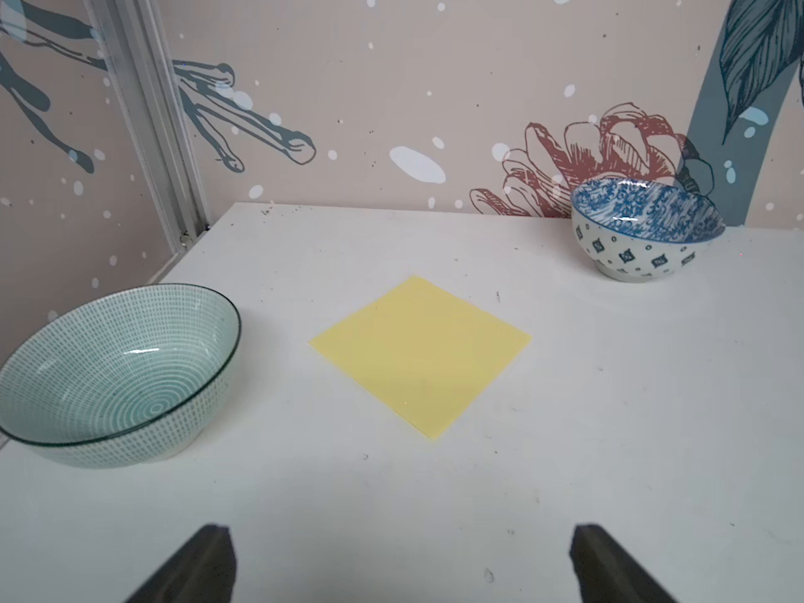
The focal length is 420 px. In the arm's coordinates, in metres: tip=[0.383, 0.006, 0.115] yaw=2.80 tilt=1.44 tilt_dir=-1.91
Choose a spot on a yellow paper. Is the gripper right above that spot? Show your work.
Yellow paper: pixel (423, 348)
Where the gripper would land: below the picture
Offset right in the picture ≈ 0.013 m
Offset up in the picture ≈ 0.184 m
Picture right, in the arm's axes = (cos(yaw), sin(yaw)) = (cos(2.80), sin(2.80)) = (-0.942, 0.335)
Picture up, in the arm's axes = (-sin(yaw), cos(yaw)) = (-0.335, -0.942)
Move = offset right × picture right + offset up × picture up = 0.013 × (-0.942, 0.335) + 0.184 × (-0.335, -0.942) = (-0.074, -0.169) m
Goal = tip + move = (0.383, 0.006) + (-0.074, -0.169) = (0.309, -0.163) m
Distance to move = √((-0.074)² + (-0.169)²) = 0.184 m
Lined up (within 0.02 m)? 0.184 ≥ 0.02, so no
